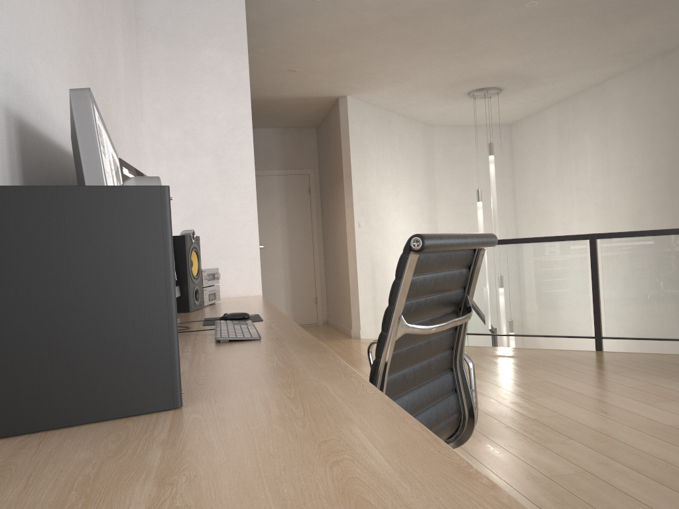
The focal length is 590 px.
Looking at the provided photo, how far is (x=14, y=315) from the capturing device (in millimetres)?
764

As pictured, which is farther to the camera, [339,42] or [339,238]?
[339,238]

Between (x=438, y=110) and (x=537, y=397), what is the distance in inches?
185

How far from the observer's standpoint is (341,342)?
634 centimetres

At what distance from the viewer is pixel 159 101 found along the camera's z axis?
3.24 metres

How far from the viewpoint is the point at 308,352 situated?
4.24 feet

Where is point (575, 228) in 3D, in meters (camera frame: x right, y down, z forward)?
(2.91, -0.32, 7.23)

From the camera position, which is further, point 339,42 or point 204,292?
point 339,42

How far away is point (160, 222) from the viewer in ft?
2.79

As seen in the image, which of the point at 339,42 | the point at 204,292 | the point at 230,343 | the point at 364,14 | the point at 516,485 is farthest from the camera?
the point at 339,42

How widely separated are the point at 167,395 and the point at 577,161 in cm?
713

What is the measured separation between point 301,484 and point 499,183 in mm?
8499

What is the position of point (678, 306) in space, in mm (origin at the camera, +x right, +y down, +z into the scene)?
(2699, 415, 4689)

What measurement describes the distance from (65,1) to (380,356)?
1.28 meters

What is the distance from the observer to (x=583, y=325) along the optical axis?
16.7 ft

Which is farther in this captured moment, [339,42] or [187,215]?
[339,42]

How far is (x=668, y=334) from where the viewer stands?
186 inches

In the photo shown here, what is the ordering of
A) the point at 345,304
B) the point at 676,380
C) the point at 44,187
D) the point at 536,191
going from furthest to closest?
the point at 536,191 → the point at 345,304 → the point at 676,380 → the point at 44,187

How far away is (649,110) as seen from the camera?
5.91m

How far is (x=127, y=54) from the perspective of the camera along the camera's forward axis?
2.81m

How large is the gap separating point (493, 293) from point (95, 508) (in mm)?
5259

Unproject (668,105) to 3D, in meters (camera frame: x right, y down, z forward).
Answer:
(3.17, -1.43, 5.67)

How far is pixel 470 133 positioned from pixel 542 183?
1.31 meters
